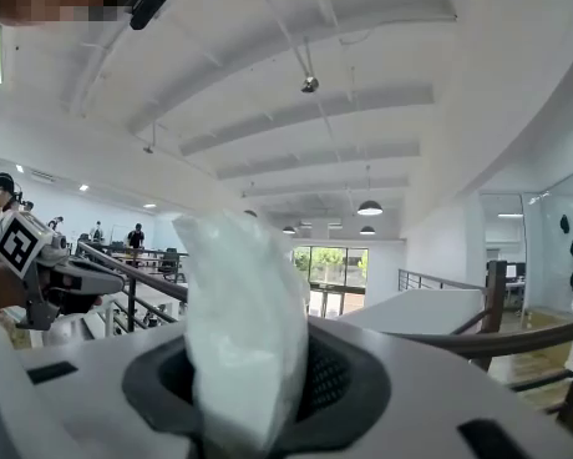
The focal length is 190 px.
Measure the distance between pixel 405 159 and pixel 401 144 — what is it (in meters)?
0.371

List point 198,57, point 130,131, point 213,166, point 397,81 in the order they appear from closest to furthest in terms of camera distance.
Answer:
1. point 198,57
2. point 397,81
3. point 130,131
4. point 213,166

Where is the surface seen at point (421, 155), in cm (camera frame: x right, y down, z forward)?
(293.1, -152.2, 348.2)

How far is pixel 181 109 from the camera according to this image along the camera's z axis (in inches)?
106.68

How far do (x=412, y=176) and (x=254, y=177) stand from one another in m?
4.244

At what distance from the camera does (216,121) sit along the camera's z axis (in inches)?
125.65

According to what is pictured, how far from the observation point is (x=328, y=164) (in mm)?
4266

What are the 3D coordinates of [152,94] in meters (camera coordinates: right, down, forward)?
(-2.125, -2.187, 2.157)

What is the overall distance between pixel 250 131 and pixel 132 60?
92.44 inches

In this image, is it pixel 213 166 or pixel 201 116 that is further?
pixel 213 166

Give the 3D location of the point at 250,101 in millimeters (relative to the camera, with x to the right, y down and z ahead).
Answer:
(-555, -2139, 2719)

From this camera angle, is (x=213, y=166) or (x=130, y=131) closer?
(x=130, y=131)

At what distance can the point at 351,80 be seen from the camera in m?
2.227

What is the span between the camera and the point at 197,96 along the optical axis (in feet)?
7.404

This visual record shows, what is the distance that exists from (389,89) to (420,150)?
1799mm

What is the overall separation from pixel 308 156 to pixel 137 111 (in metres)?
3.820

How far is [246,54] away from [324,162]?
2934 millimetres

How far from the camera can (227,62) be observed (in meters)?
1.866

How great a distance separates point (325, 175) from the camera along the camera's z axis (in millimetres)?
5082

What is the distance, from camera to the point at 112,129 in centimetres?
255.2

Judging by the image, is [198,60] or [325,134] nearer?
[198,60]

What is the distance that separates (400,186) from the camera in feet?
15.710

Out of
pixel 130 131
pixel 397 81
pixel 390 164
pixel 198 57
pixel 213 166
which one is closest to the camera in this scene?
pixel 198 57
